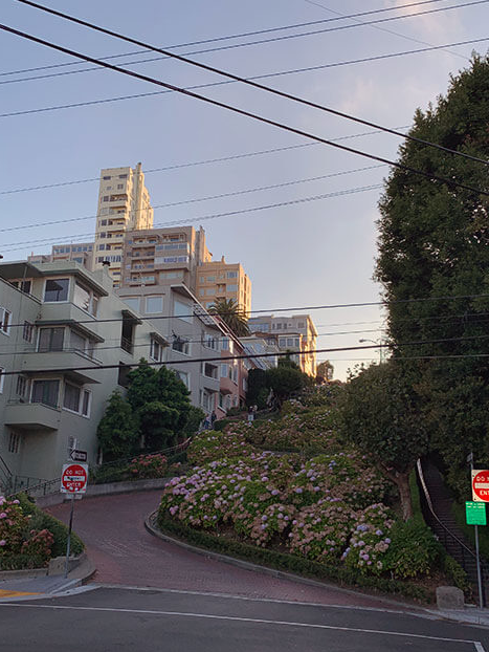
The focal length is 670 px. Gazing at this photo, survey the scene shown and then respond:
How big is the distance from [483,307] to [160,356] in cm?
3409

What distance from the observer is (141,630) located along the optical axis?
36.1 ft

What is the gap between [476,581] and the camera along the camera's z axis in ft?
61.9

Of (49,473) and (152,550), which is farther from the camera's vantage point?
(49,473)

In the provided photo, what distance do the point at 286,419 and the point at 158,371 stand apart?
9.26 meters

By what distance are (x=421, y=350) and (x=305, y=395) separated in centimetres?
4318

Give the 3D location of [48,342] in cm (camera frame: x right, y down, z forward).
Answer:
(-1075, 90, 3647)

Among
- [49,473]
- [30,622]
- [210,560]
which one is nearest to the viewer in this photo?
[30,622]

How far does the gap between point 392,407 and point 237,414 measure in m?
39.5

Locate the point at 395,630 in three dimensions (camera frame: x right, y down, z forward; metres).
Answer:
(2.94, 5.93, 12.91)

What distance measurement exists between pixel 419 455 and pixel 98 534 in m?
12.7

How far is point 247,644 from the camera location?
1013 cm

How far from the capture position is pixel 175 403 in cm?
4207

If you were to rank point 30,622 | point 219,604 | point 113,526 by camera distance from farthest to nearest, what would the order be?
point 113,526
point 219,604
point 30,622

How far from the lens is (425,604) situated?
17297 millimetres

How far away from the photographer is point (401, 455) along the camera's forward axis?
22.0 metres

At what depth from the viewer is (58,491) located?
33.7m

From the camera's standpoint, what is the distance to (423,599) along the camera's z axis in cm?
1744

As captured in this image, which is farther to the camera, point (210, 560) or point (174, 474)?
point (174, 474)

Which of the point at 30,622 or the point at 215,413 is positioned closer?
the point at 30,622

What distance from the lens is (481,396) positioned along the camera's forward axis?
58.8 feet

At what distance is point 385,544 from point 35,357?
2309 cm

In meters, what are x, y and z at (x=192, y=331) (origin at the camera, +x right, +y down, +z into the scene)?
(-4.26, 0.49, 54.19)
